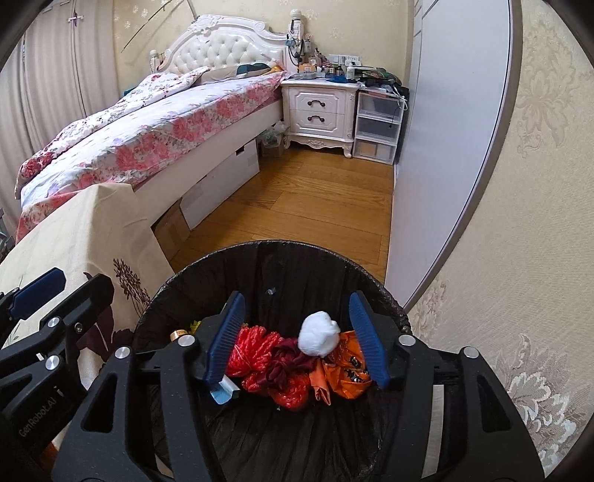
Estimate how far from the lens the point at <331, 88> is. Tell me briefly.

Roughly 126.3 centimetres.

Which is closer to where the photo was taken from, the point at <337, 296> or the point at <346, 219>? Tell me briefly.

The point at <337, 296> is in front.

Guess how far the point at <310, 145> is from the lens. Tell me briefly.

It's roughly 161.6 centimetres from the lens.

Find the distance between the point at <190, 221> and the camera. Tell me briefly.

About 106.0 centimetres from the camera.

